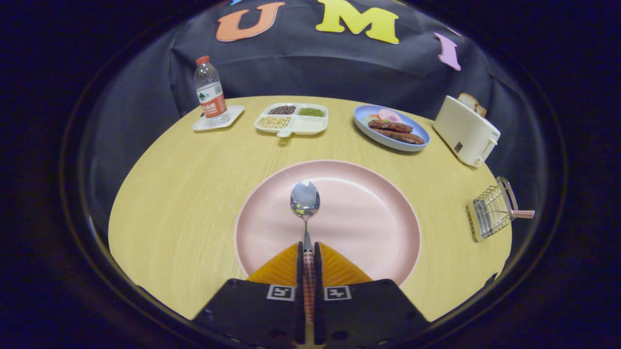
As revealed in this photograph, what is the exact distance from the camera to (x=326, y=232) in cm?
16.2

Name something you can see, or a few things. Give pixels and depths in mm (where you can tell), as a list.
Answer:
- wire cutlery holder (490, 211)
- blue plate (417, 140): 267 mm
- table (184, 184): 196 mm
- pink plate (378, 218): 175 mm
- toaster (463, 128)
- water bottle (209, 91)

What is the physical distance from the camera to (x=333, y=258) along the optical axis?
0.109 m

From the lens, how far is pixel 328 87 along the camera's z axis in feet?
1.762

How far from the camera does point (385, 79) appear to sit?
1.561 ft

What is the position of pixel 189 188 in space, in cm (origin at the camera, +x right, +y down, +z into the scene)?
(-20.4, 1.9, 19.2)

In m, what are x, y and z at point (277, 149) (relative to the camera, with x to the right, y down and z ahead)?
(-0.066, -0.058, 0.265)

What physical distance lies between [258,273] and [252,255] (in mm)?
54

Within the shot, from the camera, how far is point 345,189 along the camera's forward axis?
204 millimetres

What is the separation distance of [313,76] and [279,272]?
2.231 ft

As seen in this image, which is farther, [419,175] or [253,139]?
[253,139]

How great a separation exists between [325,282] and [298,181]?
5.81 inches

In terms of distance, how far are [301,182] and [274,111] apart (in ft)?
0.842

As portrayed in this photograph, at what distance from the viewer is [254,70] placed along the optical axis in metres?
0.454

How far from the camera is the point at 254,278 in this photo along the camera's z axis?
2.98 inches

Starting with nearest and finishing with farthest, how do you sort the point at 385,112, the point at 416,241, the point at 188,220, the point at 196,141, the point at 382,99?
the point at 416,241
the point at 188,220
the point at 196,141
the point at 385,112
the point at 382,99

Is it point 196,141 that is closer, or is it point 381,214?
point 381,214

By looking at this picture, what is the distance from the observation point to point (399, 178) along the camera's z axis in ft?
0.782
